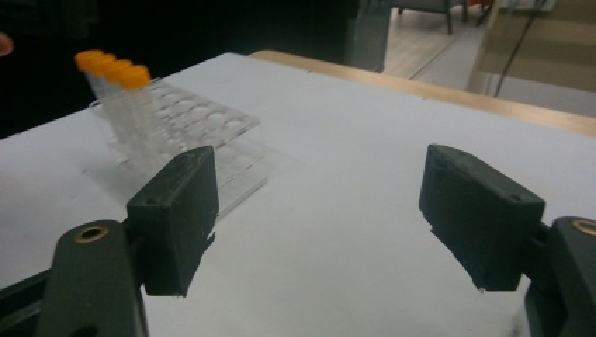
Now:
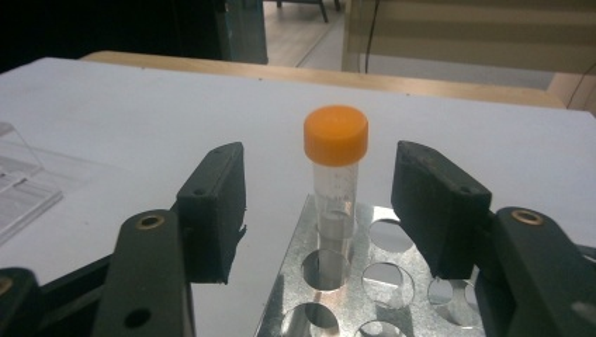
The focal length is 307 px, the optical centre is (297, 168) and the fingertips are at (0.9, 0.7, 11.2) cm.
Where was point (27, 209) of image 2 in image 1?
[245, 188]
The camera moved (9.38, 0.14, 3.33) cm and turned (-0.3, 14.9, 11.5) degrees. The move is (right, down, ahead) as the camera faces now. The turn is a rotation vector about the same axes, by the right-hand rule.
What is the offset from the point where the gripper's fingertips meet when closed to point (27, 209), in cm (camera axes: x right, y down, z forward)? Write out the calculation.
In image 1: (245, 188)
Lens distortion: small
With the camera's turn undone = (245, 188) rotated by (0.3, -14.9, -11.5) degrees = (163, 207)
Parallax in x = 163 - 27 = 136 px
Pixels from centre = 163 - 297 = -134 px
Depth = (focal length × move right - pixels from centre × move ahead) / parallax = (307 × 9.38 - (-134) × 3.33) / 136 = (2879.66 - (-446.22)) / 136 = 3325.88 / 136 = 24.5 cm
Right of the camera ≈ -21.8 cm
Down from the camera ≈ 3.4 cm
Offset = (right, down, depth) - fingertips = (-21.8, 3.4, 24.5) - (0.9, 0.7, 11.2) = (-22.7, 2.7, 13.3) cm
Would the fingertips close on that exact spot? no
